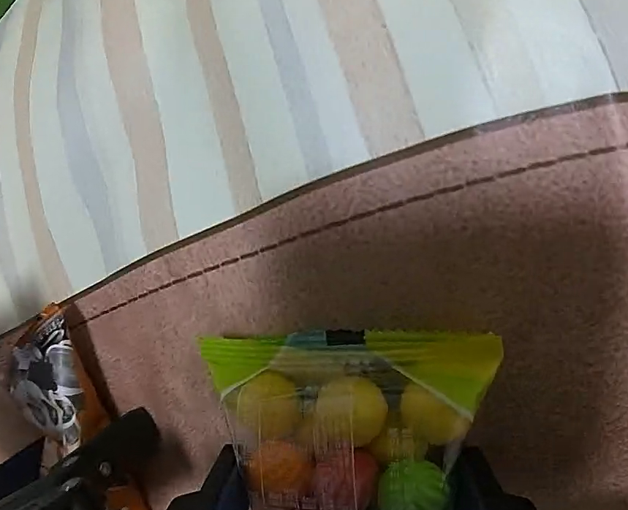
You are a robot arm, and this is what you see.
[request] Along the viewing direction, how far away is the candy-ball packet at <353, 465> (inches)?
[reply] 3.9 inches
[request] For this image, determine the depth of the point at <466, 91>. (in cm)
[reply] 10.1 centimetres
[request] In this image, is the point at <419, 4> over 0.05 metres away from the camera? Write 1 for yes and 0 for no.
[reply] 1
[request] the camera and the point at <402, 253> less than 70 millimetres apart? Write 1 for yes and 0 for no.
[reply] 0
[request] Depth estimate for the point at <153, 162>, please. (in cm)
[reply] 13.9 centimetres
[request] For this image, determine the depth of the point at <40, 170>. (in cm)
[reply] 16.7 centimetres
